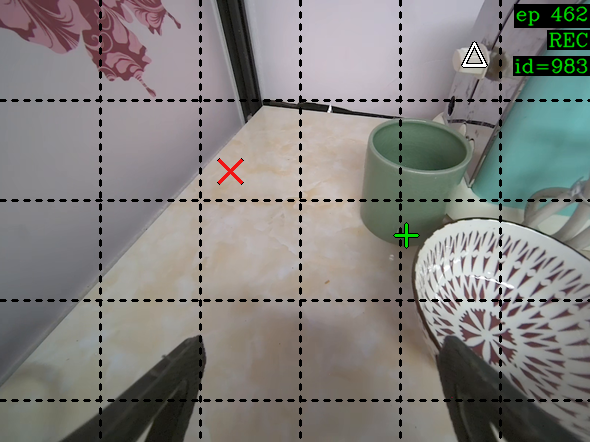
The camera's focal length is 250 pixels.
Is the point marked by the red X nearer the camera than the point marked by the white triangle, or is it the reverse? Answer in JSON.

{"result": "point marked by the white triangle"}

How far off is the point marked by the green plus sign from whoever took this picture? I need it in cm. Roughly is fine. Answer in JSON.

{"result_cm": 21}

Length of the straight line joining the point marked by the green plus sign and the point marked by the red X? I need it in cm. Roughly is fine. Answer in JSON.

{"result_cm": 22}

